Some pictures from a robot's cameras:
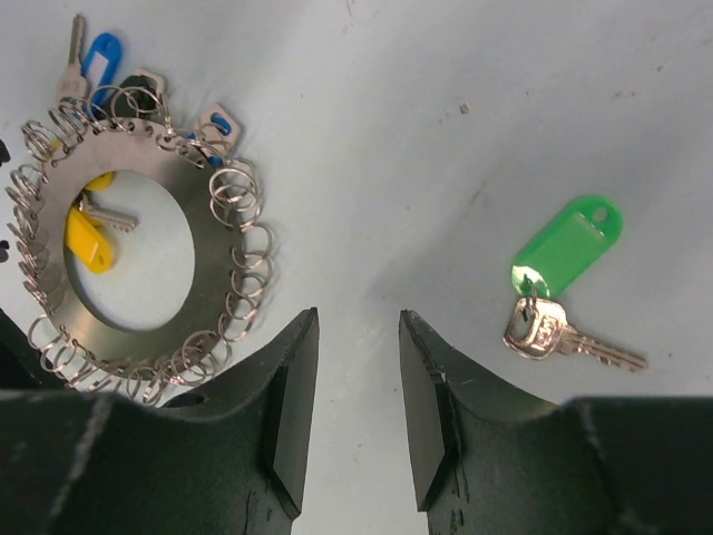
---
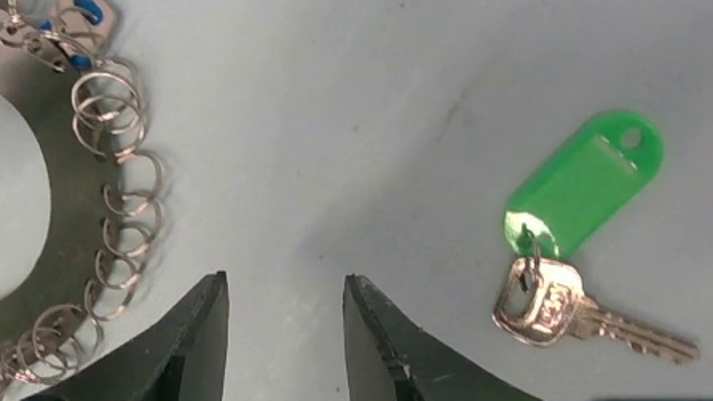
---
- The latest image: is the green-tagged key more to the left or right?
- Right
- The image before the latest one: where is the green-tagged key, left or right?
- Right
